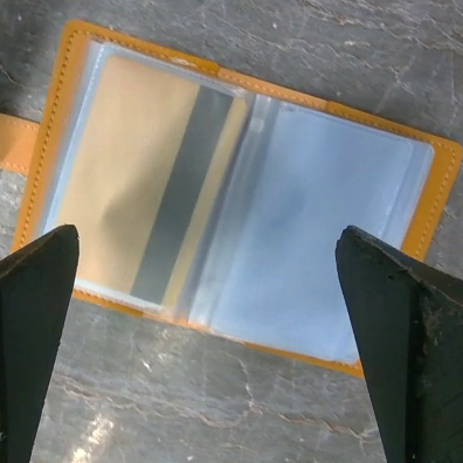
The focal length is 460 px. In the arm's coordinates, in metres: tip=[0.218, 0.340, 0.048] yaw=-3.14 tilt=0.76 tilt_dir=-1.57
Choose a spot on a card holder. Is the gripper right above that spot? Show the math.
Card holder: pixel (209, 182)
Spot straight below the gripper: (205, 221)
Gap right in the image ≈ 0.002 m
Gap up in the image ≈ 0.015 m
Image right, in the arm's axes = (cos(yaw), sin(yaw)) = (cos(-3.14), sin(-3.14)) = (-1.000, -0.002)
Image up, in the arm's axes = (-sin(yaw), cos(yaw)) = (0.002, -1.000)
Move = gap right · image right + gap up · image up = 0.002 · (-1.000, -0.002) + 0.015 · (0.002, -1.000) = (-0.002, -0.015) m
Goal = tip + move = (0.218, 0.340) + (-0.002, -0.015) = (0.216, 0.325) m
Length of the move = √((-0.002)² + (-0.015)²) = 0.015 m
Lined up (within 0.02 m)? 0.015 < 0.02, so yes
